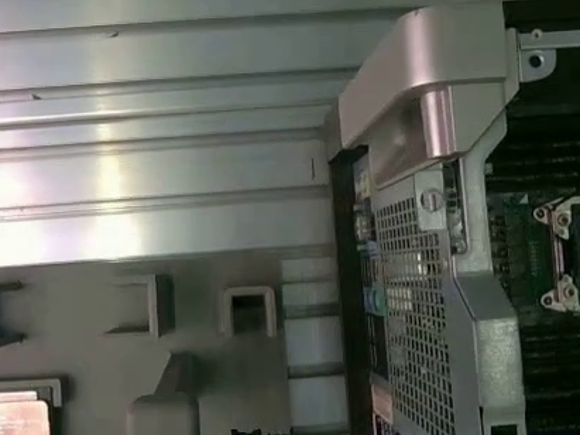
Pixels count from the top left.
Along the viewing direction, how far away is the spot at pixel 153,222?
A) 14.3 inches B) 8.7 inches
A
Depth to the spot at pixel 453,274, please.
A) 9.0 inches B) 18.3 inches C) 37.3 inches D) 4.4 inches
A
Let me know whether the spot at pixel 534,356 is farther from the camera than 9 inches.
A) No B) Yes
B
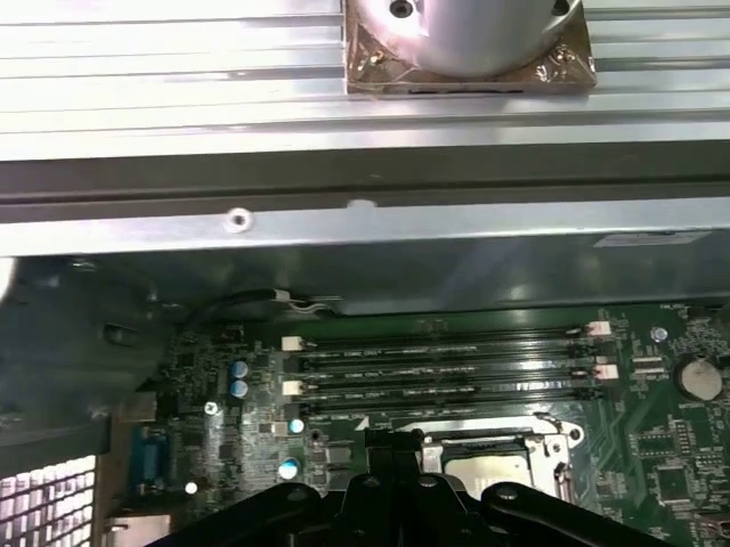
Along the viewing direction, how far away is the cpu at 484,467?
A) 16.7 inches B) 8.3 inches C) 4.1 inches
B
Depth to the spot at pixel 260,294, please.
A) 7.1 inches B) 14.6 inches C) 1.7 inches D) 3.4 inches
A
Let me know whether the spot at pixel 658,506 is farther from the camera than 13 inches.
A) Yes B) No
B
